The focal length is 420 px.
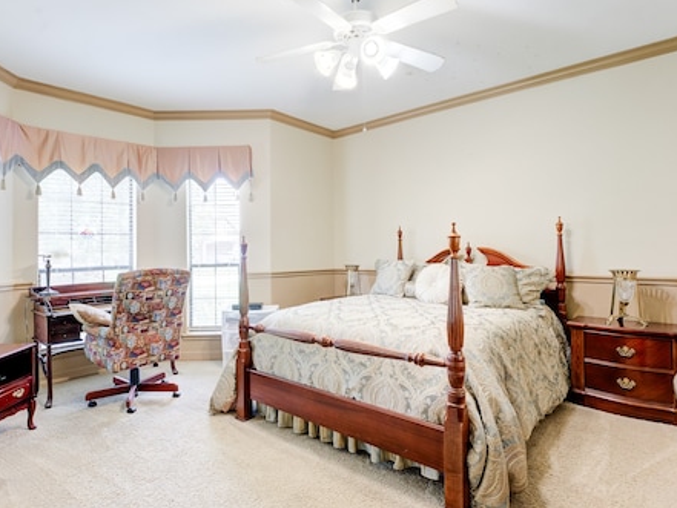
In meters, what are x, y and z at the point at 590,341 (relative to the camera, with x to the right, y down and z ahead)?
(1.91, 0.67, 3.34)

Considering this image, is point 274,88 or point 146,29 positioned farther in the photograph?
point 274,88

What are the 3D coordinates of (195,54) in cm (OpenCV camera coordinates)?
(-114, -158, 325)

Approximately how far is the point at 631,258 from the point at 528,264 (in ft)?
2.50

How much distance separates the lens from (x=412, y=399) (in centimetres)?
218

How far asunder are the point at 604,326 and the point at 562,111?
6.13 ft

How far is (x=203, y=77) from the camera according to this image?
3694 mm

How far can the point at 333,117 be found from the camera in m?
4.93

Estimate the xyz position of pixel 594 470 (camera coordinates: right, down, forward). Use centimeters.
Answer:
(140, 119, 242)

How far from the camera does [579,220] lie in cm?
373

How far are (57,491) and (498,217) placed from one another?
3.97m

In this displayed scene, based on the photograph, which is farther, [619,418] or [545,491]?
[619,418]

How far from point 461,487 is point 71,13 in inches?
140

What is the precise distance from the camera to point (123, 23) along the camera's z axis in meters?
2.78

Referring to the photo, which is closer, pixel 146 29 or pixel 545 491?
pixel 545 491

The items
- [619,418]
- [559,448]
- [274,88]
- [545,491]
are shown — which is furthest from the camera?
[274,88]

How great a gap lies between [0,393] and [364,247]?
375 cm

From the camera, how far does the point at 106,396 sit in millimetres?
3351

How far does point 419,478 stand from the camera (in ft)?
7.64

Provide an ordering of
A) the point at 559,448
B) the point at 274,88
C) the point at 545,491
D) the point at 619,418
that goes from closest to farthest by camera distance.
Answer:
the point at 545,491 → the point at 559,448 → the point at 619,418 → the point at 274,88

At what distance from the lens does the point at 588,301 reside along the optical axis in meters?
3.70

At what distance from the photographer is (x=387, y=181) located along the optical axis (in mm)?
4987

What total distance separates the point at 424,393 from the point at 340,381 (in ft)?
1.78
